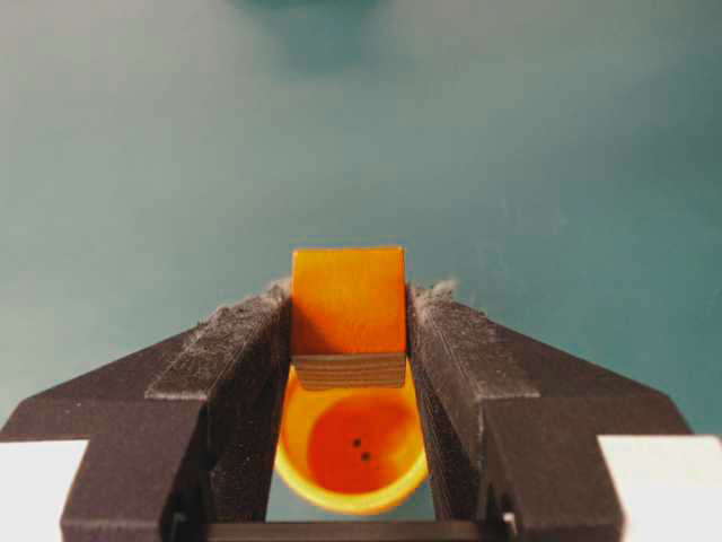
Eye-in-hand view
[INFO] the block near <349, 303> z-depth: 0.16 metres
[INFO] depth at pixel <494, 225>: 0.34 metres
[INFO] closest between pixel <274, 243> and the cup near <351, 446>: the cup near <351, 446>
[INFO] camera-to-pixel <351, 478> distance: 0.29 metres
[INFO] pixel <668, 263> z distance from camera: 0.33 metres
[INFO] pixel <517, 55> camera depth: 0.38 metres
